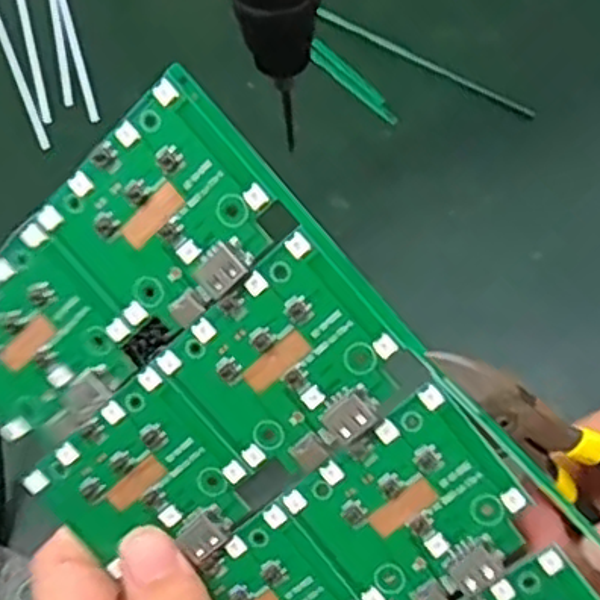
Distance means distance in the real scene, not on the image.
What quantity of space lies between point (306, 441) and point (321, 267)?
0.05m

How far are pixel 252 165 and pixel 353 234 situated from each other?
0.18 meters

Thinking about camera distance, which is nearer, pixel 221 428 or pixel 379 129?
pixel 221 428

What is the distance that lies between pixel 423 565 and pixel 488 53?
31.3cm

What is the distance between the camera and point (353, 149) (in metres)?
0.44

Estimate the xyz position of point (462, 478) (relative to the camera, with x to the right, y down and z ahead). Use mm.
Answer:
(46, 50, 237)

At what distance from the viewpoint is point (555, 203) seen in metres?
0.41

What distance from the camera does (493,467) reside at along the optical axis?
23.5 centimetres

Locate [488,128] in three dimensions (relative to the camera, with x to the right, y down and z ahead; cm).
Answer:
(9.7, -8.7, 44.3)

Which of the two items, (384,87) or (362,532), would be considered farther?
(384,87)

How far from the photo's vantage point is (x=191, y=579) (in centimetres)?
25.1

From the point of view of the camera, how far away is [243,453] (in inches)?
9.86

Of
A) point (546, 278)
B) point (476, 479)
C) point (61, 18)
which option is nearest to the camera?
point (476, 479)

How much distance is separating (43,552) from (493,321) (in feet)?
0.74

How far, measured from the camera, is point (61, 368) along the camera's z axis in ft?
0.87

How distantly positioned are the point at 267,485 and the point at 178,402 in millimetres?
36

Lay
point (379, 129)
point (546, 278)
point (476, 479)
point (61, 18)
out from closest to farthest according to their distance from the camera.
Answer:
point (476, 479), point (546, 278), point (379, 129), point (61, 18)

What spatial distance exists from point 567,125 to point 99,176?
0.904ft

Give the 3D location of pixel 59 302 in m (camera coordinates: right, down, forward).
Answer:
(-0.073, 0.001, 0.263)

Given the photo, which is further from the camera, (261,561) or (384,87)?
(384,87)

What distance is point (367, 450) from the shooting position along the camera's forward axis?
0.795 feet

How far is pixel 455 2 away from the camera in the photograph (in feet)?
1.59

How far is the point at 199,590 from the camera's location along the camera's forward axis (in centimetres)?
25.1
